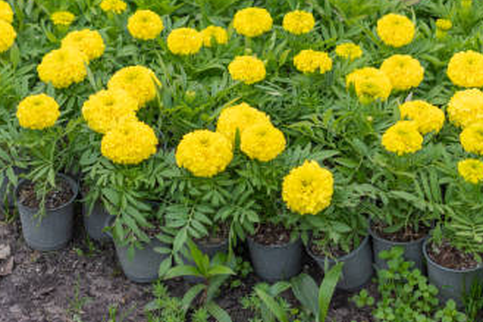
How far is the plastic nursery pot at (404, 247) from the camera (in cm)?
325.2
